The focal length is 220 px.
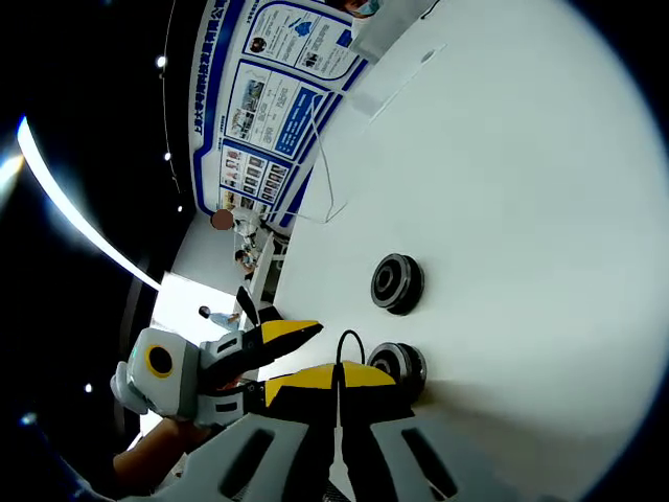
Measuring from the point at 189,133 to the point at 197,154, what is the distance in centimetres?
42.0

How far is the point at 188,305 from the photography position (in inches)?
135.73

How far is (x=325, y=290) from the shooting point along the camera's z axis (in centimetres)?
31.6

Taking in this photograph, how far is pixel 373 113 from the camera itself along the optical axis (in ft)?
1.25

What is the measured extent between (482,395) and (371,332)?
0.378 ft

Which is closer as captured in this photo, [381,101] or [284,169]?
[381,101]

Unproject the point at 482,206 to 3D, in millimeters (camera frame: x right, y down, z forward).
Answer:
(92, -34, 118)

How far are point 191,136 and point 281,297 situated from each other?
121.63 inches

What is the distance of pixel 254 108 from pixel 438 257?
8.750 feet

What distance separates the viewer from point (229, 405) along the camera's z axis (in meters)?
0.12

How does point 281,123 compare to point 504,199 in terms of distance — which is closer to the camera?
point 504,199

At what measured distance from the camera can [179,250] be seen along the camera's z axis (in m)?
3.66

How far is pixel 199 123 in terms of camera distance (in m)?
2.05

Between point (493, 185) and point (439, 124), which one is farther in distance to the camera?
point (439, 124)

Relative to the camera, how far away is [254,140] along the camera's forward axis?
2.38 meters

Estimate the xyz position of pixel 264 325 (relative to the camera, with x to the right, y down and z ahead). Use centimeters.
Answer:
(-5.9, 5.3, 16.4)

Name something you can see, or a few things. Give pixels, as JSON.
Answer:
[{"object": "thin black rubber ring", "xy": [348, 337]}]

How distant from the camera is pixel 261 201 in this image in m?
3.57
